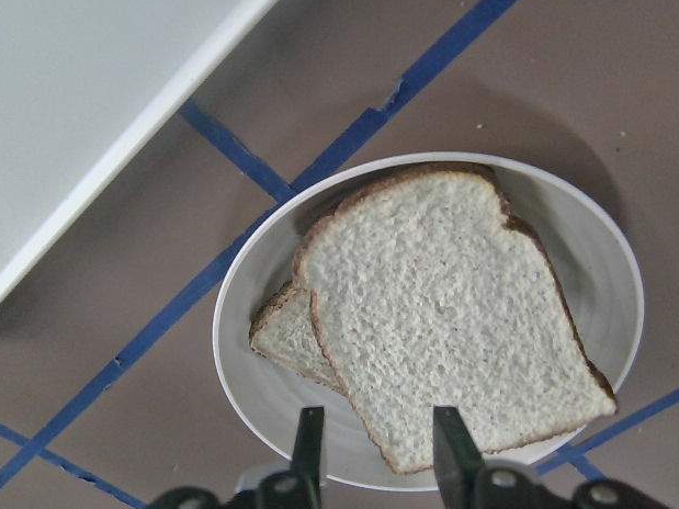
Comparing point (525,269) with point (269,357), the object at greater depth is point (269,357).
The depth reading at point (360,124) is 21.2 centimetres.
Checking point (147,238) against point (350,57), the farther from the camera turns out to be point (147,238).
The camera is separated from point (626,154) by 21.6 centimetres.
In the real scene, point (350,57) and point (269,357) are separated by 14.1 centimetres, point to point.
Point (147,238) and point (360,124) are 11.4 centimetres apart.
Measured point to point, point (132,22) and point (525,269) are 17.8 centimetres apart.
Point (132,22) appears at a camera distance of 19.2 centimetres.
